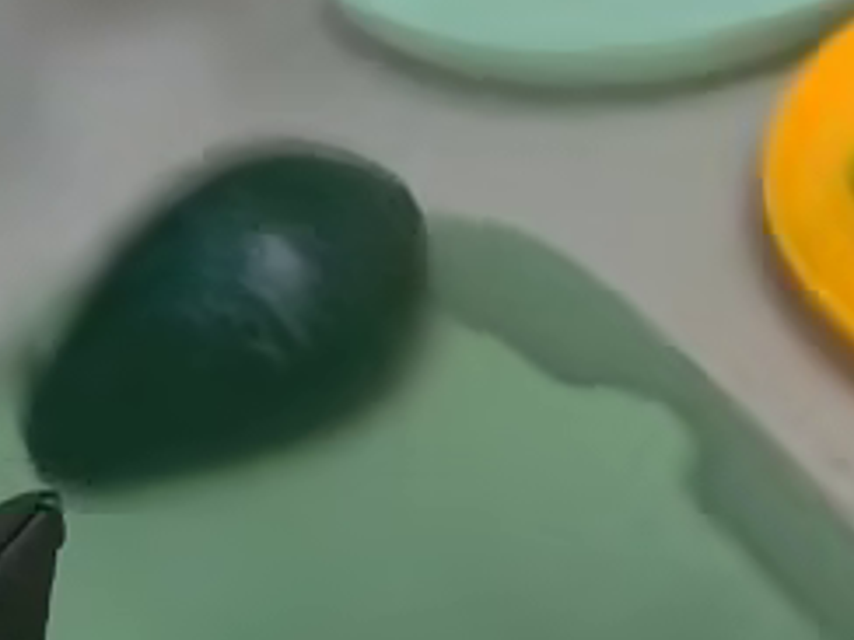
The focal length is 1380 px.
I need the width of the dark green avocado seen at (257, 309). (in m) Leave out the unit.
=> 0.057
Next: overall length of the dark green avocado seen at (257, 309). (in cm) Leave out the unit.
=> 9.3
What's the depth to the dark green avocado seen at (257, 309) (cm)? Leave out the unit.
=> 27.7
